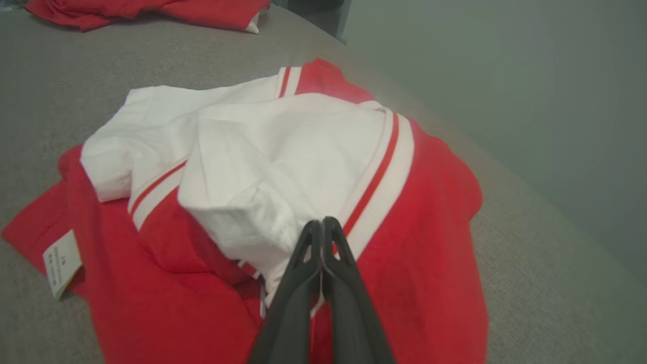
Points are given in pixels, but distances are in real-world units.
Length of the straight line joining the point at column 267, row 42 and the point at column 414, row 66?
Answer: around 39.8 centimetres
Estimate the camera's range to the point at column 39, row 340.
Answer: around 11.3 centimetres
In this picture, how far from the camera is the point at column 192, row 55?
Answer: around 29.7 centimetres
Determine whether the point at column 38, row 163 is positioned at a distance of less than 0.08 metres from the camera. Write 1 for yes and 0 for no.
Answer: 0
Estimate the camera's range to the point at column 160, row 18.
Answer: around 34.5 centimetres
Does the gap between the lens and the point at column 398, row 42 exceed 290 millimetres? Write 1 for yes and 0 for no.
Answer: 1
